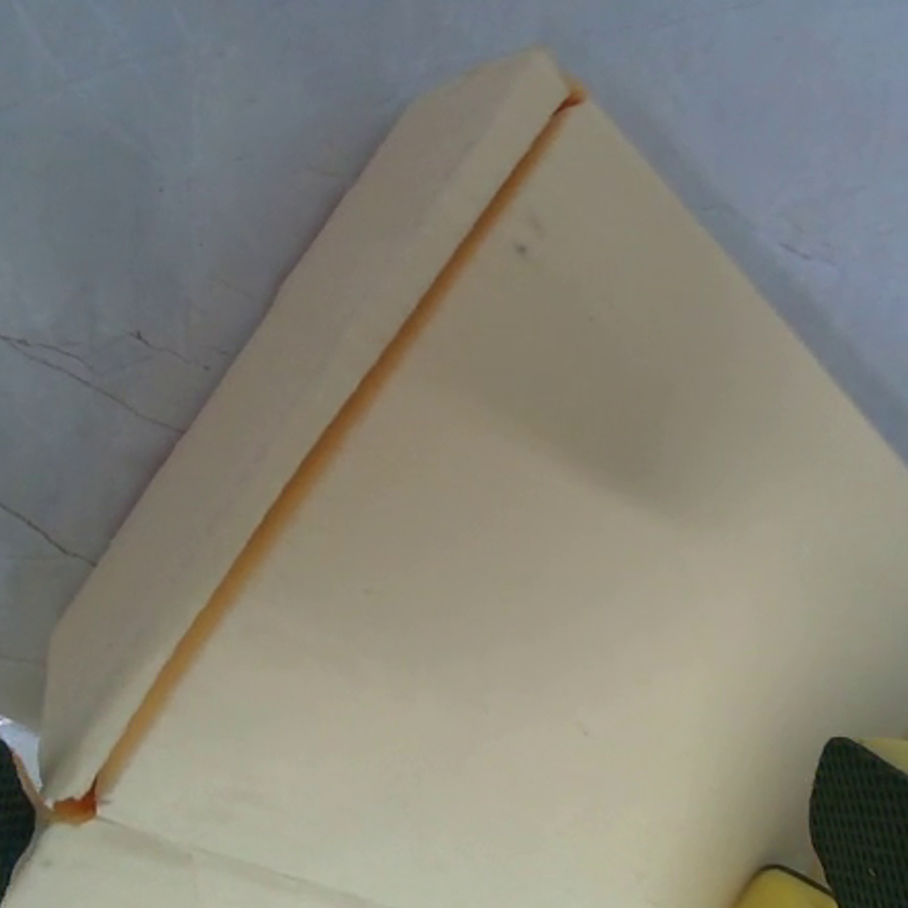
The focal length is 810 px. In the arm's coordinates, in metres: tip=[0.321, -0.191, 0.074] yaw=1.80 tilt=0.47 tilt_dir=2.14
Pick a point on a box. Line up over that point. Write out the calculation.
Box: at (544, 600)
Going straight down, the gripper lands at: (365, 718)
Error right in the picture ≈ 0.026 m
Error up in the picture ≈ 0.012 m
Picture right, in the arm's axes = (cos(yaw), sin(yaw)) = (cos(1.80), sin(1.80)) = (-0.227, 0.974)
Picture up, in the arm's axes = (-sin(yaw), cos(yaw)) = (-0.974, -0.227)
Move = error right · picture right + error up · picture up = 0.026 · (-0.227, 0.974) + 0.012 · (-0.974, -0.227) = (-0.018, 0.023) m
Goal = tip + move = (0.321, -0.191) + (-0.018, 0.023) = (0.303, -0.168) m
Distance to move = √((-0.018)² + 0.023²) = 0.029 m
Lined up before moving (within 0.02 m)? 0.029 ≥ 0.02, so no
